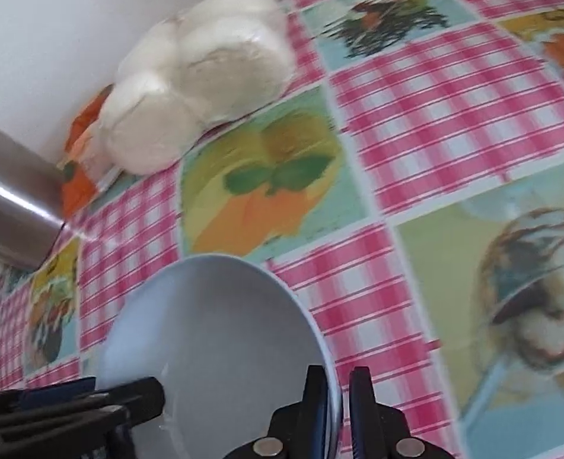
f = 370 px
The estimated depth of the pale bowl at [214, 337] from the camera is 14.9 centimetres.
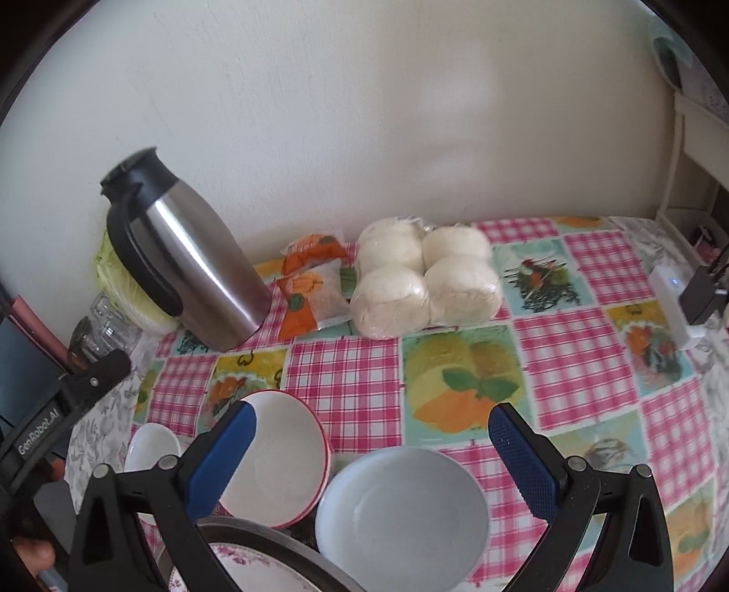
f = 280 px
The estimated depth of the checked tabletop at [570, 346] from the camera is 23.3 centimetres.
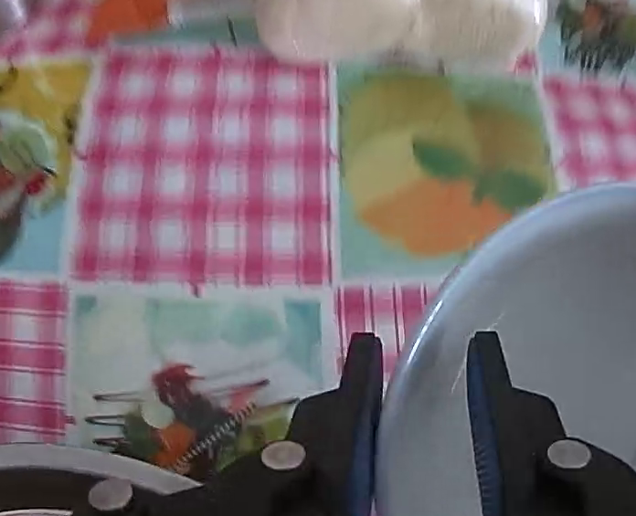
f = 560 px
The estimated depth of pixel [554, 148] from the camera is 28.1 centimetres.
